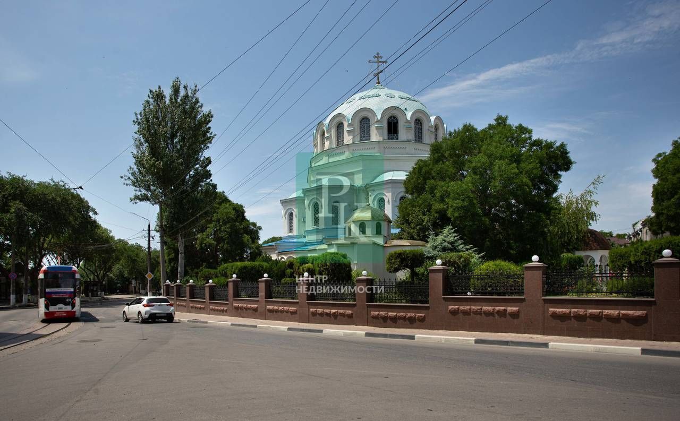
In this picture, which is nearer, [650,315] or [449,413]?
[449,413]

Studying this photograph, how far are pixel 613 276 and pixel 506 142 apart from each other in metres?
17.7

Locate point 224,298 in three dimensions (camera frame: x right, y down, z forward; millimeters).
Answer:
(-6099, 4655, 28141)

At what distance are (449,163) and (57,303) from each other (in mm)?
21960

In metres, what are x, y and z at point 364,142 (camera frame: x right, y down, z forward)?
(2.14, -5.93, 46.09)

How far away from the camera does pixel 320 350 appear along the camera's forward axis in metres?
12.1

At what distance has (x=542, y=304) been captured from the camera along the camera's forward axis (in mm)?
13953

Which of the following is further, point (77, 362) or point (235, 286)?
point (235, 286)

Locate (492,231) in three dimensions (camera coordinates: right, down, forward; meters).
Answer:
(8.50, 1.19, 29.78)

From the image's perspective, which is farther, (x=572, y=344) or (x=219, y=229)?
(x=219, y=229)

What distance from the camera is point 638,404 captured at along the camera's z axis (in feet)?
20.6

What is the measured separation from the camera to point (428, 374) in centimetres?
840

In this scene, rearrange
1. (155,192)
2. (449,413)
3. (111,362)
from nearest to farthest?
(449,413), (111,362), (155,192)

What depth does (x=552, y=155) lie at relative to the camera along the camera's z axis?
31406 mm

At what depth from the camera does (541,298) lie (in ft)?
45.8

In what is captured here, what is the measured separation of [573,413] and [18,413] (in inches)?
254

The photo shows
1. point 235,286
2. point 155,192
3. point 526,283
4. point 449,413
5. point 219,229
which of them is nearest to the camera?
point 449,413

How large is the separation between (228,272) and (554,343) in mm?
26210

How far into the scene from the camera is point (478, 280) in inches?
614

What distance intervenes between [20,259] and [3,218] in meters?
10.9

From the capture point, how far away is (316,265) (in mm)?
29203

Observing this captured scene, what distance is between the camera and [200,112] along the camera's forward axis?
38219 millimetres

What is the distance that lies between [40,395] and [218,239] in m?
41.7
